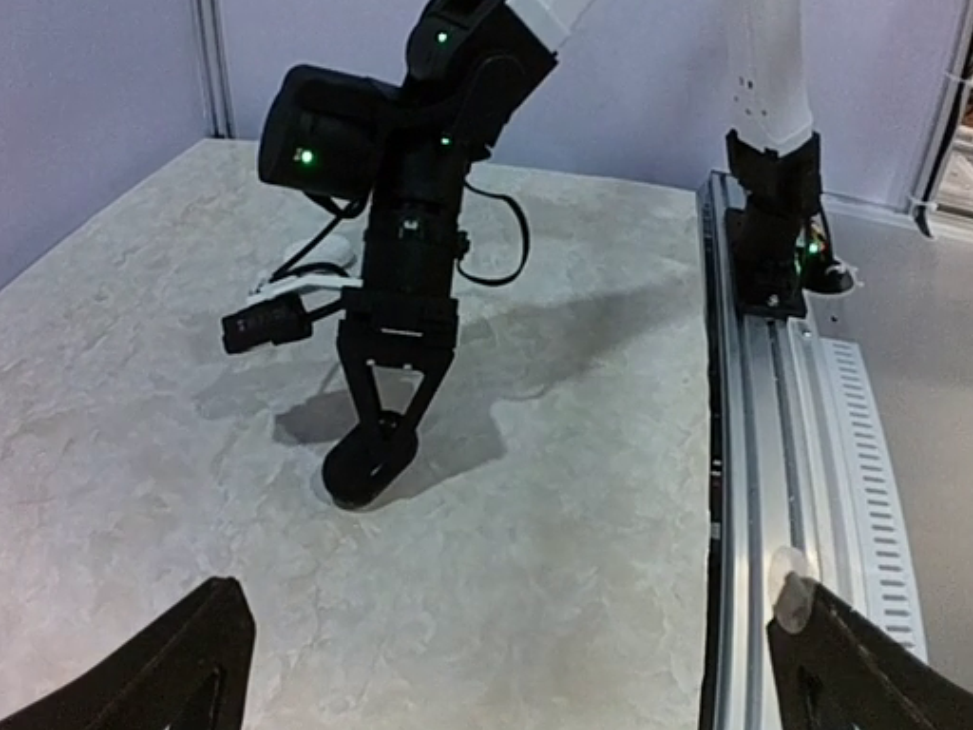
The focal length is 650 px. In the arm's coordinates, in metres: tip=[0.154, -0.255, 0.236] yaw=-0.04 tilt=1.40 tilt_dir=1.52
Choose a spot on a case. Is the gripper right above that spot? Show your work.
Case: at (369, 455)
Going straight down, the gripper lands: below the picture
Offset right in the picture ≈ -0.073 m
Offset up in the picture ≈ 0.204 m
Picture right, in the arm's axes = (cos(yaw), sin(yaw)) = (cos(-0.04), sin(-0.04)) = (0.999, -0.040)
Picture up, in the arm's axes = (-sin(yaw), cos(yaw)) = (0.040, 0.999)
Move = offset right × picture right + offset up × picture up = -0.073 × (0.999, -0.040) + 0.204 × (0.040, 0.999) = (-0.065, 0.207) m
Goal = tip + move = (0.154, -0.255) + (-0.065, 0.207) = (0.089, -0.048) m
Distance to move = √((-0.065)² + 0.207²) = 0.217 m
Lined up (within 0.02 m)? 0.217 ≥ 0.02, so no
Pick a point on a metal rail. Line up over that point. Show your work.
Metal rail: at (799, 415)
Going straight down, the gripper lands: below the picture
Offset right in the picture ≈ 0.232 m
Offset up in the picture ≈ 0.276 m
Picture right, in the arm's axes = (cos(yaw), sin(yaw)) = (cos(-0.04), sin(-0.04)) = (0.999, -0.040)
Picture up, in the arm's axes = (-sin(yaw), cos(yaw)) = (0.040, 0.999)
Move = offset right × picture right + offset up × picture up = 0.232 × (0.999, -0.040) + 0.276 × (0.040, 0.999) = (0.243, 0.266) m
Goal = tip + move = (0.154, -0.255) + (0.243, 0.266) = (0.397, 0.011) m
Distance to move = √(0.243² + 0.266²) = 0.360 m
Lined up before the move (within 0.02 m)? 0.360 ≥ 0.02, so no
